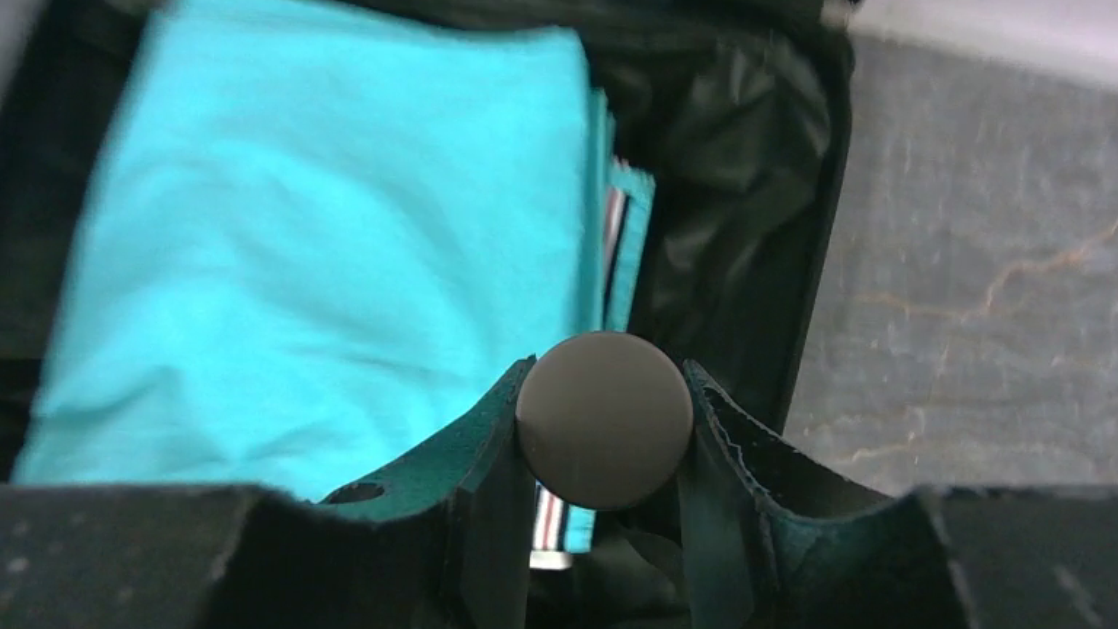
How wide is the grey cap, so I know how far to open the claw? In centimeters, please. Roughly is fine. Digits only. 3
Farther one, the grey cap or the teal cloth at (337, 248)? teal cloth
